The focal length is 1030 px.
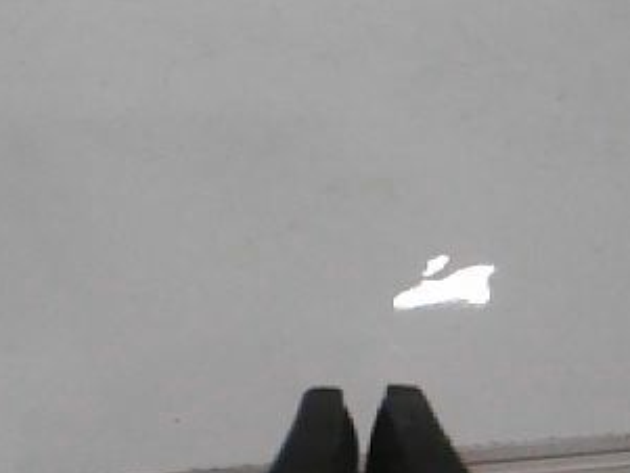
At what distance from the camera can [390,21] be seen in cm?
17.2

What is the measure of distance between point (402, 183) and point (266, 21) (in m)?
0.036

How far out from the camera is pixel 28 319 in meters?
0.173

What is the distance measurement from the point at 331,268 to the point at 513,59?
47 millimetres

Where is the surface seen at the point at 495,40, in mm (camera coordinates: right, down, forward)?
(30, -33, 171)

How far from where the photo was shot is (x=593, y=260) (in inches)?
6.74

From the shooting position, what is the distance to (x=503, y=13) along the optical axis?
17.1cm

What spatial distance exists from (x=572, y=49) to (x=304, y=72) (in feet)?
0.149

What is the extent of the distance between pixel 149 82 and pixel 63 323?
42 millimetres

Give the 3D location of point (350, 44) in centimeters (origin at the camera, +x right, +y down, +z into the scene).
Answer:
(0.6, -3.2, 17.2)

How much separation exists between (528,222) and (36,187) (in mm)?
82

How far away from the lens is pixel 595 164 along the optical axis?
0.560 ft

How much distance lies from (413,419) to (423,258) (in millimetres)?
71

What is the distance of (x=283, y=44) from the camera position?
172 millimetres

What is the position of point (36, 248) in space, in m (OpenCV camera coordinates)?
(-0.046, 0.002, 0.173)

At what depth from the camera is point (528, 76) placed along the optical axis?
0.561ft

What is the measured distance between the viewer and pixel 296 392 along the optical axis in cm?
17.4

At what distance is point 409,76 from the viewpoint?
6.76 inches
